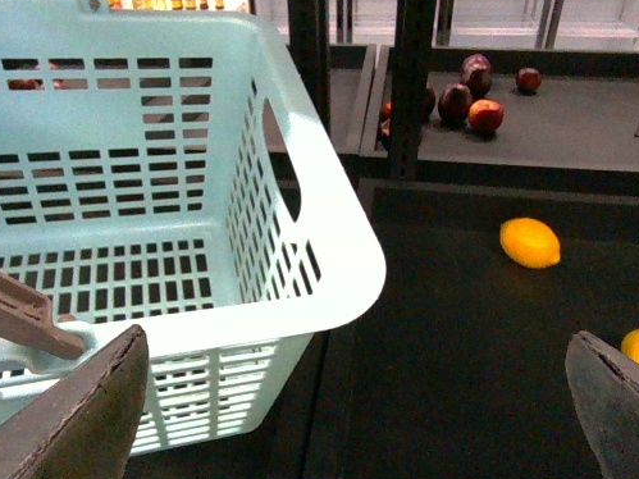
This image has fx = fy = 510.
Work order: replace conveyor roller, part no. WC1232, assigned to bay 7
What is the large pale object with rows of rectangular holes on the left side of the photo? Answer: It is a plastic basket.
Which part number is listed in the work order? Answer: The part number listed is WC1232.
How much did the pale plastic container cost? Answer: The photo doesn't show its price, so I can't tell.
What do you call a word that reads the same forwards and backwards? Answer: A palindrome
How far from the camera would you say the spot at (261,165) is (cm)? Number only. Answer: 35.0
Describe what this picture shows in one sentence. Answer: A pale plastic basket lies tipped on its side on a dark surface, with small yellow-orange items to its right and dark red, rounded items on a surface behind.
